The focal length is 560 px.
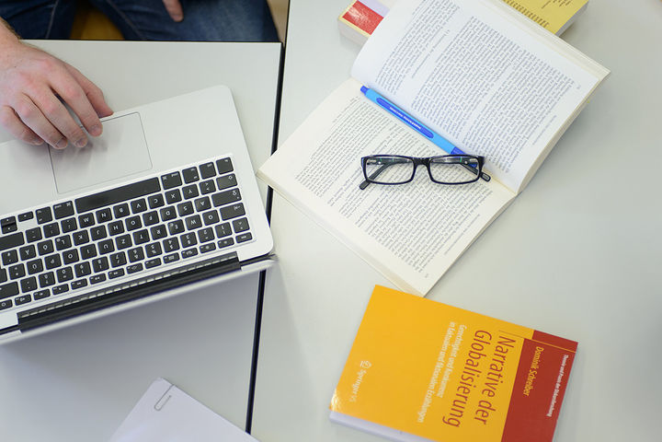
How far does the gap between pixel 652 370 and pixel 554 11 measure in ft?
1.74

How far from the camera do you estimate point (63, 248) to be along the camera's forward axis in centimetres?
74

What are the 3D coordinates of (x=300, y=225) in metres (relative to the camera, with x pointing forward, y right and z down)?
(0.81, -0.04, 0.01)

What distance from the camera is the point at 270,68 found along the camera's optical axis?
2.94 feet

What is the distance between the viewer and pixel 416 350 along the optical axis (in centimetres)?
74

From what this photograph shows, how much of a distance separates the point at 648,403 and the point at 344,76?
24.6 inches

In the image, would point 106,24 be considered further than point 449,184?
Yes

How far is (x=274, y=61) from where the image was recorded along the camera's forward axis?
35.4 inches

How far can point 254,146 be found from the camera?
33.4 inches

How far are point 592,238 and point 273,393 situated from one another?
1.61 ft

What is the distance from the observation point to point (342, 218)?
790mm

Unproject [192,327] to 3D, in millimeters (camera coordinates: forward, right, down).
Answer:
(786, -195, 150)

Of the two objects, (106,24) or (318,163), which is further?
(106,24)

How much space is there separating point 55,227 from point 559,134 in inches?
27.1

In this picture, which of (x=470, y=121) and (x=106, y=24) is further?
(x=106, y=24)

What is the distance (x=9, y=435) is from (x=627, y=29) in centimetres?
108

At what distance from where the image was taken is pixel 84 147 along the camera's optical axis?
828 millimetres

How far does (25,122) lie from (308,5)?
1.55 feet

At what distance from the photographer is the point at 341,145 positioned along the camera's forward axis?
2.70ft

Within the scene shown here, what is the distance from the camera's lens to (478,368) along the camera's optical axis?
726 millimetres

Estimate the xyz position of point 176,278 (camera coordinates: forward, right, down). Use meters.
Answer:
(0.72, -0.20, 0.07)
